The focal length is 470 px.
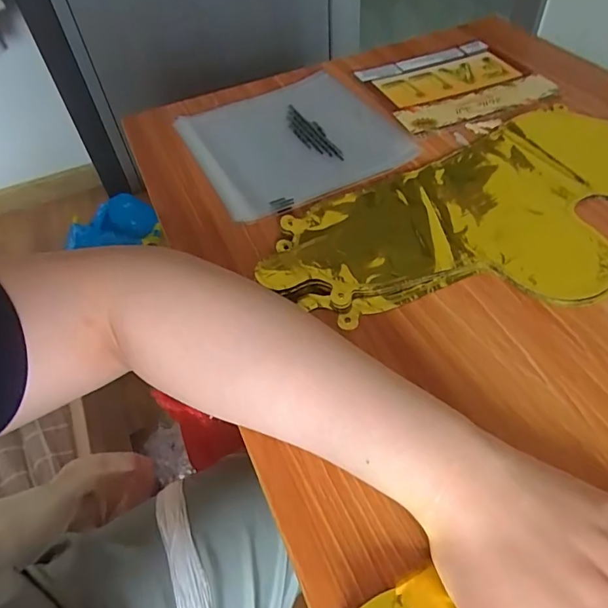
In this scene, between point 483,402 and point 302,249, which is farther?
point 302,249

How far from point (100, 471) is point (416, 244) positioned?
0.477 meters

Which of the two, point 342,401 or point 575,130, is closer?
point 342,401

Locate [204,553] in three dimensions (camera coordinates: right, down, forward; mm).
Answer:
(-94, 237, 452)

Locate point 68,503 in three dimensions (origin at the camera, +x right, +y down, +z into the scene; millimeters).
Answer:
(-273, 231, 553)

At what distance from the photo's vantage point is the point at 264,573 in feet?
1.496

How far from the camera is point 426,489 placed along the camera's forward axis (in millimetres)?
227

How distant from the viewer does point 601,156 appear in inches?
17.03

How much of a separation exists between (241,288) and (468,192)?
24.6 centimetres

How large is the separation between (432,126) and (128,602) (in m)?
0.538

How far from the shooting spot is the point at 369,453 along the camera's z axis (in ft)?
0.779

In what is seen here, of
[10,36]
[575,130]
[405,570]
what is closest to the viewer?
[405,570]

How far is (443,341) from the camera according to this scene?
0.326m

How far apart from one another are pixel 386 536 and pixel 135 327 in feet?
0.614

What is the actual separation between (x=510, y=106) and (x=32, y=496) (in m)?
0.704

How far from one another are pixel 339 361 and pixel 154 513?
0.329m

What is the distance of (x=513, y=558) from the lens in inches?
8.28

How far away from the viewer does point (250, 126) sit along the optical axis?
20.25 inches

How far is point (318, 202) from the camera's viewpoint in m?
0.419

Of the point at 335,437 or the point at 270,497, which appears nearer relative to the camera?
the point at 335,437

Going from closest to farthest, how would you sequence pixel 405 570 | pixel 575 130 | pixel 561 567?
pixel 561 567, pixel 405 570, pixel 575 130

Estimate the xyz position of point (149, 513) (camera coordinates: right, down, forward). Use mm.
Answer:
(-158, 213, 485)

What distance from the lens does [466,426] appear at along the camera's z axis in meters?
0.243
